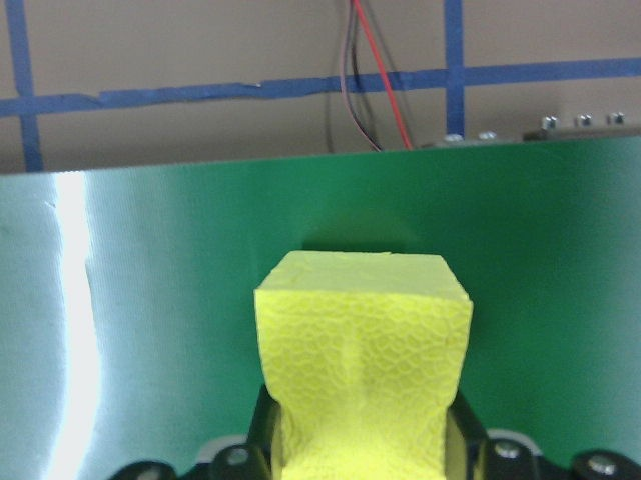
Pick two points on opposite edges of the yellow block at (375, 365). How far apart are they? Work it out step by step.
Actual span ~ 5.8 cm
Endpoints: (262, 365), (461, 365)
Span in the image = 461 - 262 = 199 px
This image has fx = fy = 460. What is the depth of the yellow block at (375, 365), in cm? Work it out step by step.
Distance = focal length * actual span / span in the image = 460 * 5.8 / 199 = 13.4 cm
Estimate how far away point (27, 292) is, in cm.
20.0
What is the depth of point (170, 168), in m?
0.191
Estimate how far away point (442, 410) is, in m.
0.137
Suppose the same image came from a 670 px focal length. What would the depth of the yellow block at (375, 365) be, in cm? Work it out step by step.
Distance = focal length * actual span / span in the image = 670 * 5.8 / 199 = 19.5 cm
